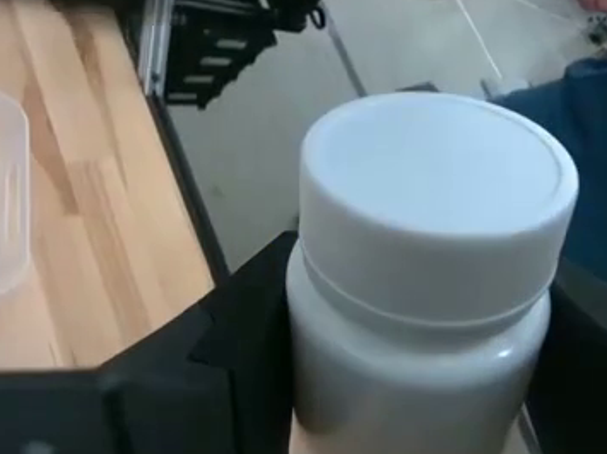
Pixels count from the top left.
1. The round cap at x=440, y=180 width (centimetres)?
3.4
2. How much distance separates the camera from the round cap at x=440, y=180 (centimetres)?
7.0
